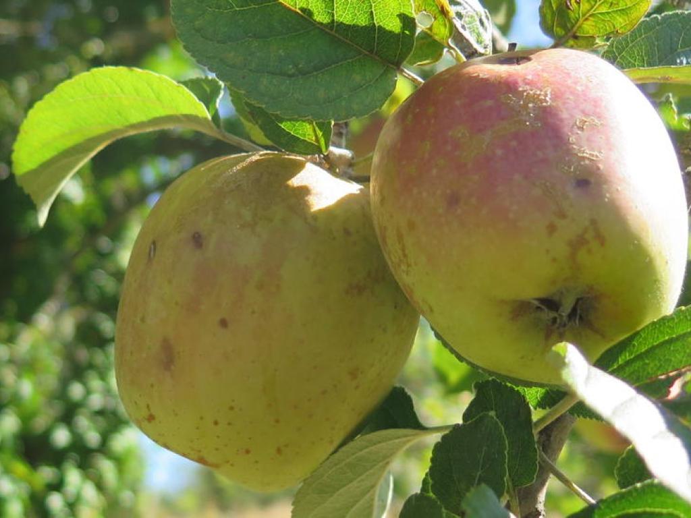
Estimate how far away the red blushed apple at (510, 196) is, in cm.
36.1
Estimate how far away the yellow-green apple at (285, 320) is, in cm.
41.3
